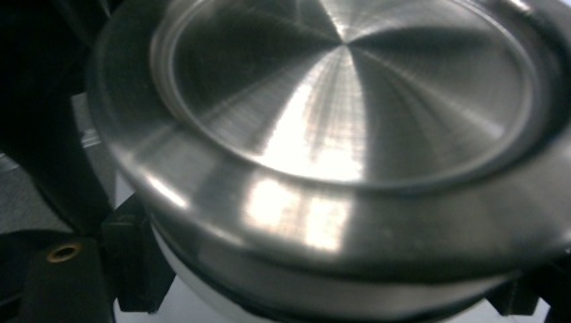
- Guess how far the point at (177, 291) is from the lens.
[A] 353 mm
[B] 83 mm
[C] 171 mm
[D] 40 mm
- C
